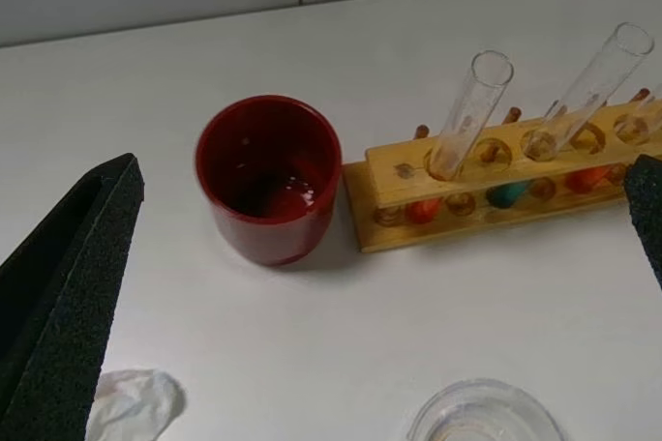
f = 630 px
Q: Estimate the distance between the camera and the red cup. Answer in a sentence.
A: It's about 43.3 centimetres away.
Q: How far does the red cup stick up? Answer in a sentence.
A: I'd say 9.3 centimetres.
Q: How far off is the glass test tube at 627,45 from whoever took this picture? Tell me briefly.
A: Depth: 27.8 centimetres.
